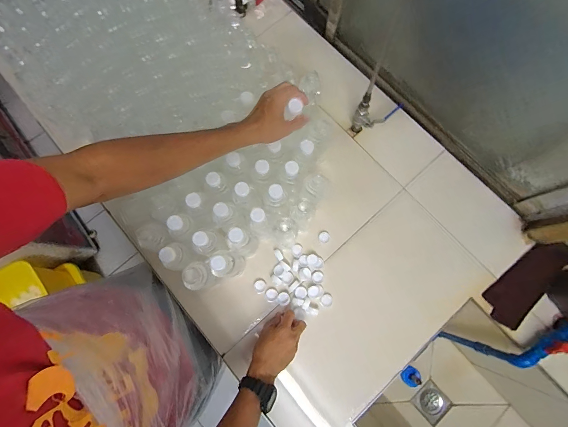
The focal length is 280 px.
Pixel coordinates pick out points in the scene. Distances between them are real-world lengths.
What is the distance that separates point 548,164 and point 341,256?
1.730 ft

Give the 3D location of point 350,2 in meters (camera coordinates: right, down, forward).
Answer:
(0.169, -0.539, 0.724)

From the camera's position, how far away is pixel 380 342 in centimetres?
71.2

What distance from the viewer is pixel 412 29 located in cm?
69.1

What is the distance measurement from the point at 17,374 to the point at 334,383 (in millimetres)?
642

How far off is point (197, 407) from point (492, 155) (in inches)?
33.35

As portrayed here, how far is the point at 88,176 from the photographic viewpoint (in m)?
0.35

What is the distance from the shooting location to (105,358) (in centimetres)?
34.5

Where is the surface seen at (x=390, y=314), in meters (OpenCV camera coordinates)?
(0.281, 0.265, 0.746)

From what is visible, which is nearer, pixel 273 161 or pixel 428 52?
pixel 273 161

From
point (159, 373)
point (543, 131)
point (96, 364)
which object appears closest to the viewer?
point (96, 364)

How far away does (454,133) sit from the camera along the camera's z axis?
2.345 feet

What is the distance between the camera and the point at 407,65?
731 mm

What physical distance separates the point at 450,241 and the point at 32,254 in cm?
146.0

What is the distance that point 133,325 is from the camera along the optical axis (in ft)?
1.41

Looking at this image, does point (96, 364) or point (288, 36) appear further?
point (288, 36)

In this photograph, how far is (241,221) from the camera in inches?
23.43

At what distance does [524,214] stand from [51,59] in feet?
3.85

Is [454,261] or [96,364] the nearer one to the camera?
[96,364]

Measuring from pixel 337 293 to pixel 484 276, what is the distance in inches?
14.63

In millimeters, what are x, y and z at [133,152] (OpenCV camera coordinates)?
(-207, -84, 390)

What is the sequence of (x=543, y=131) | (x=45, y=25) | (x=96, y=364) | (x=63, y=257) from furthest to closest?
1. (x=63, y=257)
2. (x=45, y=25)
3. (x=543, y=131)
4. (x=96, y=364)

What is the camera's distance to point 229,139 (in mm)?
465
